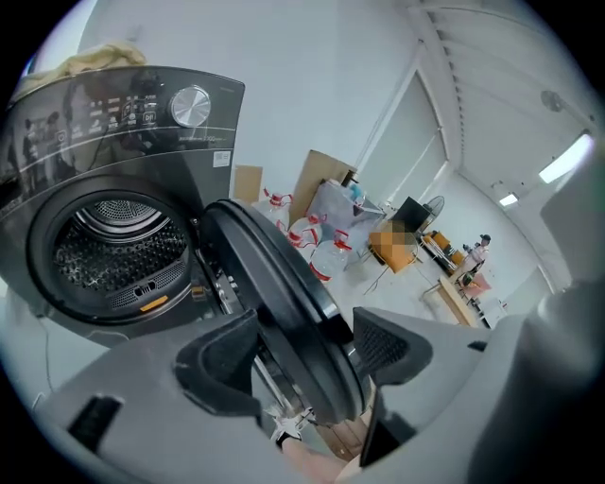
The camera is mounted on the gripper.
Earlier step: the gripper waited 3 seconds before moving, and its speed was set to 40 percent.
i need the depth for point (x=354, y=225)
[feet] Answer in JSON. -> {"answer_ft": 3.7}
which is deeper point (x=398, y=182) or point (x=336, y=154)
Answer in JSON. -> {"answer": "point (x=398, y=182)"}
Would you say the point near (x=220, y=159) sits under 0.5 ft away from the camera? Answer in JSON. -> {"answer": false}
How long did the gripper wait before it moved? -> The gripper waited 3 seconds before moving.
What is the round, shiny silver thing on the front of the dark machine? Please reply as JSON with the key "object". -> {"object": "control knob"}
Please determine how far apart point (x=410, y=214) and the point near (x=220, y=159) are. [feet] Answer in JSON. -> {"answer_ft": 7.3}
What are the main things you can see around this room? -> Dryer or washer, clear jugs, cardboard, fan, tables, person, ceiling lights
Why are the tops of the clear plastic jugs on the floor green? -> They aren't green; they're red.
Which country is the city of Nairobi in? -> Nairobi is in Kenya.
